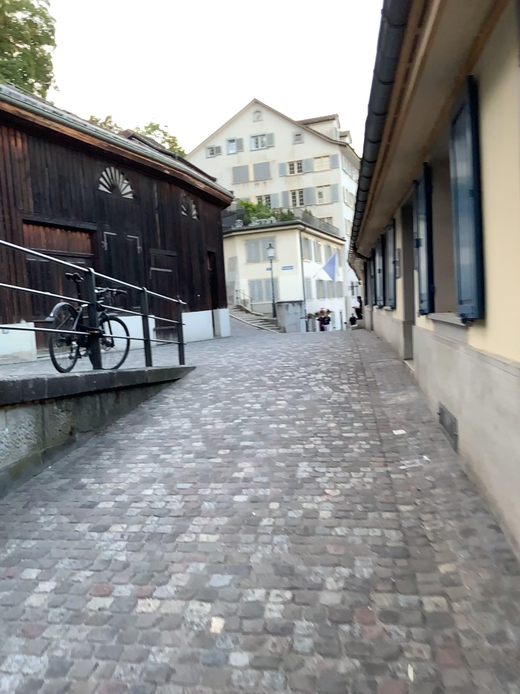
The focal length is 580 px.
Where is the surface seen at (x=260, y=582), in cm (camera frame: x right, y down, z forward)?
(1, 108, 257)

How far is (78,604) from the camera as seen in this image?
8.14 ft

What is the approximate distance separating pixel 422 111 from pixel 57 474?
11.6ft

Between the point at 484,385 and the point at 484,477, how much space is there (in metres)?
0.50

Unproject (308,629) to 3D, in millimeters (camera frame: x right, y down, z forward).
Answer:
(193, 1116, 2230)

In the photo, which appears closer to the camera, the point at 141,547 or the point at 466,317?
the point at 141,547

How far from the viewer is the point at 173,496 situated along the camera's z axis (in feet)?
11.8

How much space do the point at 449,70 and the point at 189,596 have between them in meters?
3.00

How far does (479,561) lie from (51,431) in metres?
3.20

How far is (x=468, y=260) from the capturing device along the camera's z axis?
10.1ft

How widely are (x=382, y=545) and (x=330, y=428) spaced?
83.2 inches

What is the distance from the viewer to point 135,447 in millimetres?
4625

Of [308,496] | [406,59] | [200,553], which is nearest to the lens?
[200,553]

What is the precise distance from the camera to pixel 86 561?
9.37 ft

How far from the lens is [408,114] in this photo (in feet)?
12.9

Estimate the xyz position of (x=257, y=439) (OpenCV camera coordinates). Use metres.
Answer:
(-0.01, 0.82, 4.73)

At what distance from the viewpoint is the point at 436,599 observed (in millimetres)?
2359

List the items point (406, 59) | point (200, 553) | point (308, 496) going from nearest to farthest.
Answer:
point (200, 553), point (406, 59), point (308, 496)

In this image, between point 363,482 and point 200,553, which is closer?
point 200,553

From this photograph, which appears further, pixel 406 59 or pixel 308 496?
pixel 308 496

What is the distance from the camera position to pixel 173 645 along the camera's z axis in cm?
218

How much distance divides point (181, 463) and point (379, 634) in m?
2.27

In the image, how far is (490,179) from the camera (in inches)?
108
